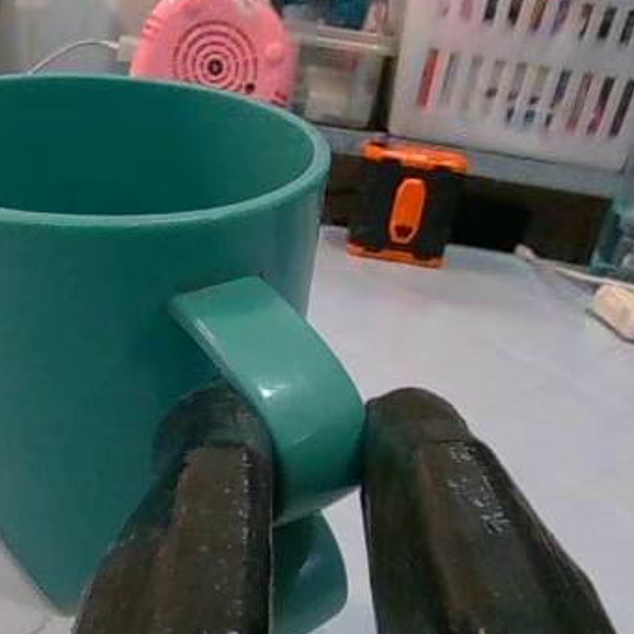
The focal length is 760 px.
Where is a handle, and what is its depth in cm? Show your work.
Pixel: (250, 332)
Opposite edges: (229, 282), (338, 497)
Apparent size = √((338 − 229)² + (497 − 282)²) = 241 px
Real size ≈ 3.4 cm
Distance from the camera = focal length × real size ÷ apparent size = 760 × 3.4 ÷ 241 = 10.7 cm
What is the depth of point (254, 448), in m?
0.08
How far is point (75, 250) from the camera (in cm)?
10.0
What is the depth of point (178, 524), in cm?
6.7
